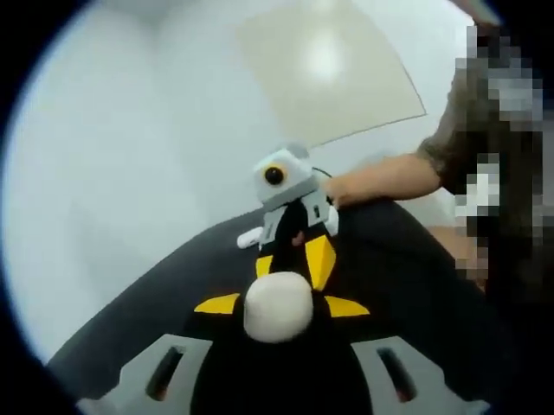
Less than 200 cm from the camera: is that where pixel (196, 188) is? yes
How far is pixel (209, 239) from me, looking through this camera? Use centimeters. 53.5 cm
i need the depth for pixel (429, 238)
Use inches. 5.2 in
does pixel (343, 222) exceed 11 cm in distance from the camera yes
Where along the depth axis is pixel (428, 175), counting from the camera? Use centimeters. 24.5 cm
